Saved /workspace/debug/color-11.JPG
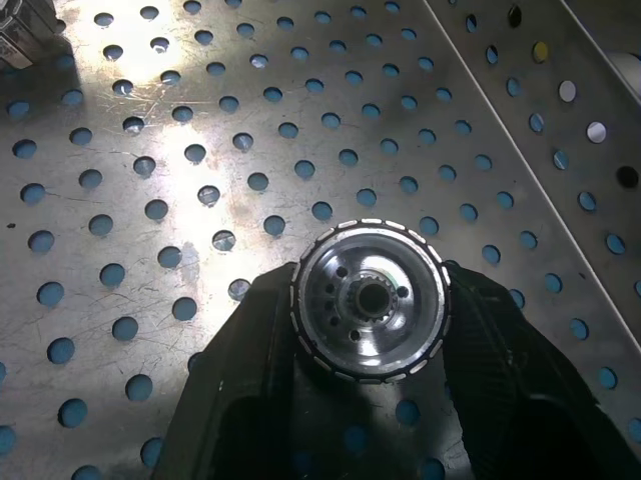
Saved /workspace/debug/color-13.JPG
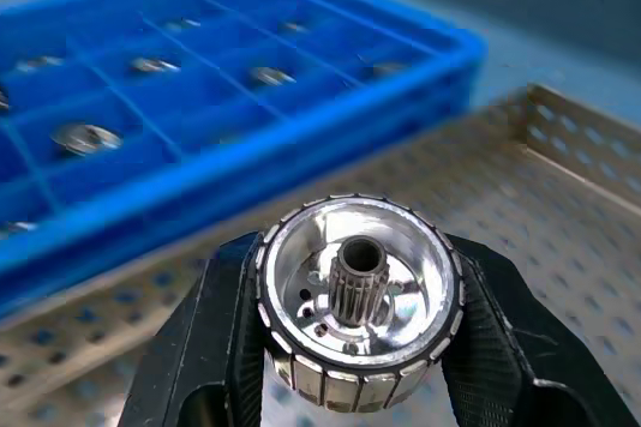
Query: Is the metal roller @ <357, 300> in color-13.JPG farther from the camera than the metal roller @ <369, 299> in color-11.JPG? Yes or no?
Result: no
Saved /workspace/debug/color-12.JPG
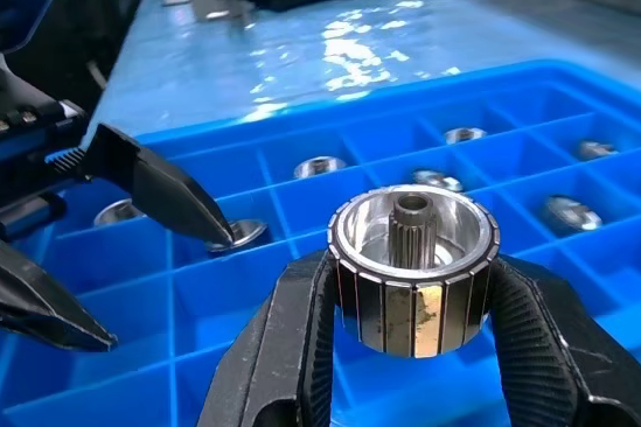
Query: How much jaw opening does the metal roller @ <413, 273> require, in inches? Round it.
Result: about 1 in
